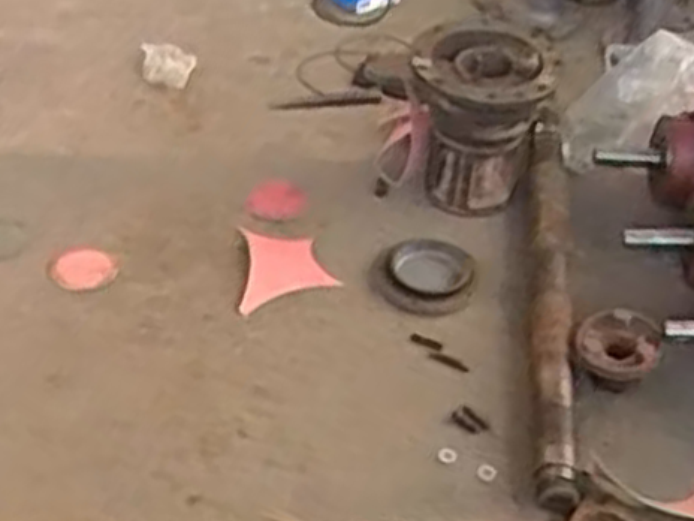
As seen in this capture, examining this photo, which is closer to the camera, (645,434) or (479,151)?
(645,434)

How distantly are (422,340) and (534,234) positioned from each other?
32.9cm

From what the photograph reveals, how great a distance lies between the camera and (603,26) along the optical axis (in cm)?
266.3

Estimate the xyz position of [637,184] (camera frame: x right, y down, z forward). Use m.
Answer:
(0.500, -0.130, 1.955)

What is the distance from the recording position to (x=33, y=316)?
1621 millimetres

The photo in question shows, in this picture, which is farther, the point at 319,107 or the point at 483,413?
the point at 319,107

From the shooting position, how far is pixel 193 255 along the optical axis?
1.726 meters

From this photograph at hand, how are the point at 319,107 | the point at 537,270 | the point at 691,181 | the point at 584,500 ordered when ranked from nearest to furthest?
the point at 584,500 → the point at 537,270 → the point at 691,181 → the point at 319,107

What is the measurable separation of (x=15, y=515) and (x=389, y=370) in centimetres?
53.9

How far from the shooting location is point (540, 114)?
1931 mm

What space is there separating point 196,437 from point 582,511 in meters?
0.506

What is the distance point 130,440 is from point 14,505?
159mm

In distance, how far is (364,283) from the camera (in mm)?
1739

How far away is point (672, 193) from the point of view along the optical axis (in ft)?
6.215

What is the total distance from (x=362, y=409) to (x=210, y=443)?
0.708 feet

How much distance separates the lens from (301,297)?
1.701 meters

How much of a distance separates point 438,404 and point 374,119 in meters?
0.616

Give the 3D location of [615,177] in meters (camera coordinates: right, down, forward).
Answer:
(0.469, -0.145, 1.987)

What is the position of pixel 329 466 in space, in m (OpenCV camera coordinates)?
(-0.022, 0.267, 1.490)

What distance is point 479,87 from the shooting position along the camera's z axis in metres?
1.707

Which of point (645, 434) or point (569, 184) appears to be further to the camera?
point (569, 184)

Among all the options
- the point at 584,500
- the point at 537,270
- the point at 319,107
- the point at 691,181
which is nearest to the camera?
the point at 584,500

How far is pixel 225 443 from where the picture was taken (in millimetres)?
1498
